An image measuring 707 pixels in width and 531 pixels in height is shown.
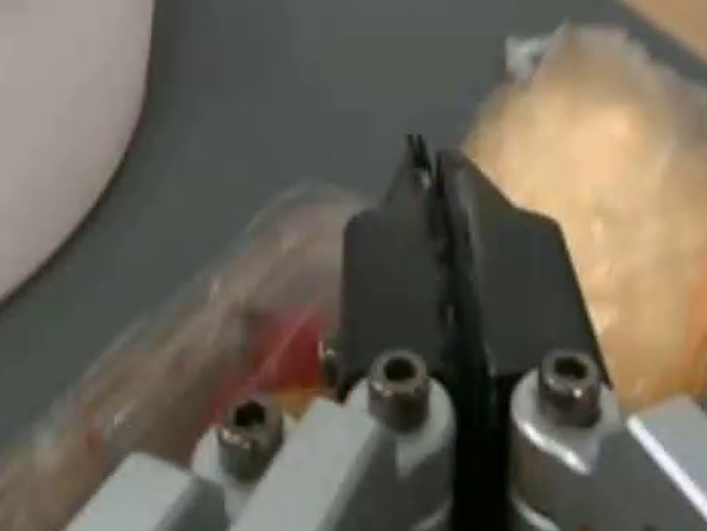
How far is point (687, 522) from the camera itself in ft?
0.234

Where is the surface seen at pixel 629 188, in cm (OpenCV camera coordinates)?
(5.9, -1.2, 15.5)

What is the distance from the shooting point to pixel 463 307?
111mm

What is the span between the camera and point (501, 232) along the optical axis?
0.388 feet

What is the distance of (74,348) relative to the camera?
0.632 ft

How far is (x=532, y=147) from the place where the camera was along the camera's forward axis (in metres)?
0.166

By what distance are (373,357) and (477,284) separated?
0.019m

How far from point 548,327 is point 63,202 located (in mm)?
137

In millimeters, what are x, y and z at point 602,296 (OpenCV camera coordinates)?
(53, 5, 156)

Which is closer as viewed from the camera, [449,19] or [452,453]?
[452,453]

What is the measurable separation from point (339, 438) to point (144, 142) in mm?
167

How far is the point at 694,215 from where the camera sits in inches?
6.15

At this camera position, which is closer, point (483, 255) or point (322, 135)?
point (483, 255)

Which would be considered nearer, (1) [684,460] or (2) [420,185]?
(1) [684,460]

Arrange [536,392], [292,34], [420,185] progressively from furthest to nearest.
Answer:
[292,34]
[420,185]
[536,392]

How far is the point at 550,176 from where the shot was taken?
161mm

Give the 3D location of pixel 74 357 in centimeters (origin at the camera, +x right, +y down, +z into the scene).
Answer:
(-7.1, 1.7, 19.2)

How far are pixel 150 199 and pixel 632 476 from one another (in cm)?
16.9

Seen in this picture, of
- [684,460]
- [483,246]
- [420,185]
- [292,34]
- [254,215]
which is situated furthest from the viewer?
[292,34]

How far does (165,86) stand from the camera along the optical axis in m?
0.244

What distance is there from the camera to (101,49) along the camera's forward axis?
18.2cm

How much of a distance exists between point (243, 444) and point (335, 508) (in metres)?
0.018

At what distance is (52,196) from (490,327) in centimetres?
12.7
